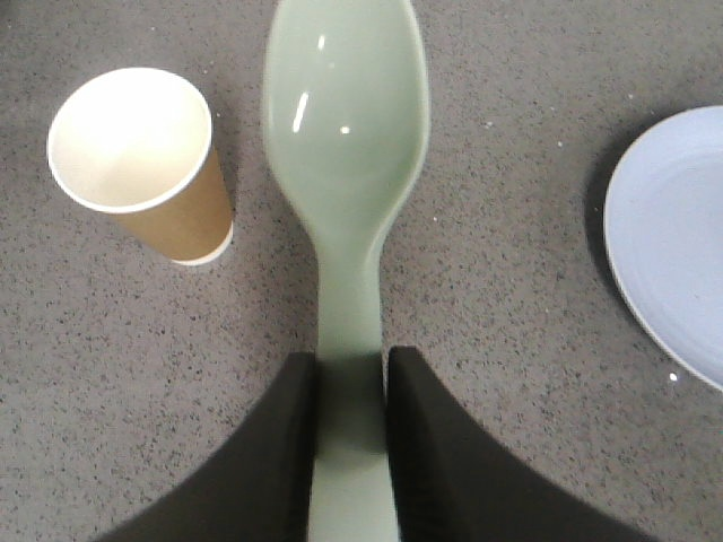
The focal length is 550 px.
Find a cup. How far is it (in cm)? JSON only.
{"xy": [131, 153], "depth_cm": 36.8}
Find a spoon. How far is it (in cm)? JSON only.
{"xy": [345, 115], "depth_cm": 15.9}
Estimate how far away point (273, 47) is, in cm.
15.8
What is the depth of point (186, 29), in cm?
49.7
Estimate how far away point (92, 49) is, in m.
0.490
